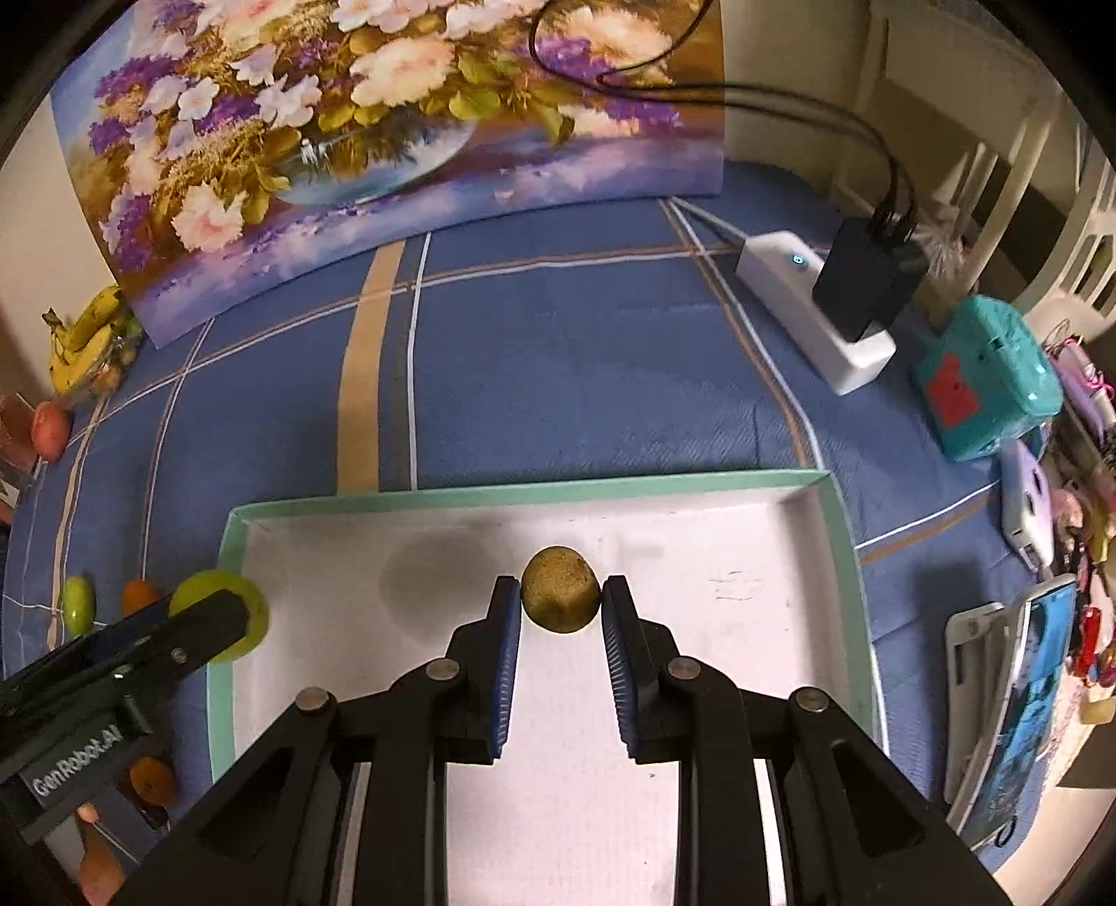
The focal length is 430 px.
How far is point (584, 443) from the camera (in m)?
0.199
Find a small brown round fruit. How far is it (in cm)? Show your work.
Position in the image: (559, 583)
Edges: (560, 546), (560, 633)
Size in pixels = 633 - 546 = 87 px
Real size: about 2.4 cm
Distance from the camera = focal length * real size / size in pixels = 430 * 2.4 / 87 = 11.9 cm
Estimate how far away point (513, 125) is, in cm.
22.9
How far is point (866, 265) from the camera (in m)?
0.147
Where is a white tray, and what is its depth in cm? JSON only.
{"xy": [745, 561], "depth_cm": 17.3}
